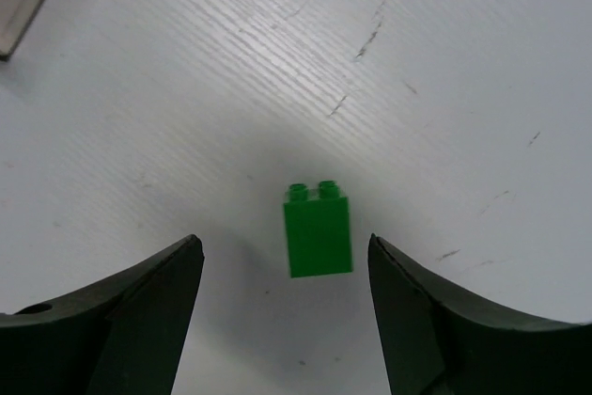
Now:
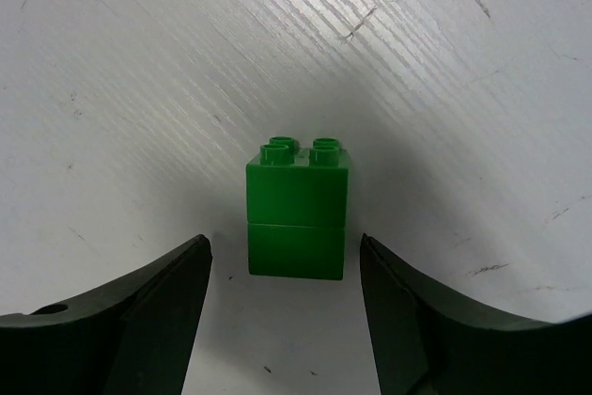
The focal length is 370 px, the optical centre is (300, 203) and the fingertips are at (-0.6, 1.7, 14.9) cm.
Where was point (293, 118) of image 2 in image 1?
[301, 170]
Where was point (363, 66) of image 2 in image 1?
[343, 131]
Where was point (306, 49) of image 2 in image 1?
[305, 125]
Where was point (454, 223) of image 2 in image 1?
[417, 225]
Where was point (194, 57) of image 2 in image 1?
[228, 138]
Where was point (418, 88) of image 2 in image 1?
[381, 141]
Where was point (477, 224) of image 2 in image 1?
[434, 224]
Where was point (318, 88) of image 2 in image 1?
[316, 149]
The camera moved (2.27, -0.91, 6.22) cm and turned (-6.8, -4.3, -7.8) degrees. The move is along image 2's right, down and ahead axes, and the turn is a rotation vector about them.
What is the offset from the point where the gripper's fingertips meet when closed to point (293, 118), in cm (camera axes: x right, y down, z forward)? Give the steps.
Match in image 1: (301, 170)
Lens distortion: small
Corrected for the turn = (301, 170) rotated by (6.8, 4.3, 7.8) degrees = (337, 127)
Shift in x = 337 - 293 = 44 px
Pixels from centre = 337 - 300 = 37 px
Depth = (focal length * move right - pixels from centre * move ahead) / shift = (370 * 2.27 - 37 * 6.22) / 44 = (839.9 - 230.14) / 44 = 609.76 / 44 = 13.9 cm
Right of the camera = (x - centre x) * depth / focal length = (293 - 300) * 13.9 / 370 = -0.3 cm
Down from the camera = (y - centre y) * depth / focal length = (118 - 203) * 13.9 / 370 = -3.2 cm
Offset = (right, down, depth) - fingertips = (-0.3, -3.2, 13.9) - (-0.6, 1.7, 14.9) = (0.3, -4.9, -1.0) cm
Between the fingers? no
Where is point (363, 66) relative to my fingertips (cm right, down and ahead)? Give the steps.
Match in image 1: (343, 131)
Lens distortion: small
Corrected for the turn = (343, 131) rotated by (6.8, 4.3, 7.8) degrees = (386, 92)
Shift in y = 92 - 66 = 26 px
Pixels from centre = 92 - 203 = -111 px
Depth = (focal length * move down - pixels from centre * move ahead) / shift = (370 * (-0.91) - (-111) * 6.22) / 26 = (-336.7 - (-690.42)) / 26 = 353.72 / 26 = 13.6 cm
Right of the camera = (x - centre x) * depth / focal length = (363 - 300) * 13.6 / 370 = 2.3 cm
Down from the camera = (y - centre y) * depth / focal length = (66 - 203) * 13.6 / 370 = -5.0 cm
Offset = (right, down, depth) - fingertips = (2.3, -5.0, 13.6) - (-0.6, 1.7, 14.9) = (2.9, -6.7, -1.3) cm
Between the fingers? no
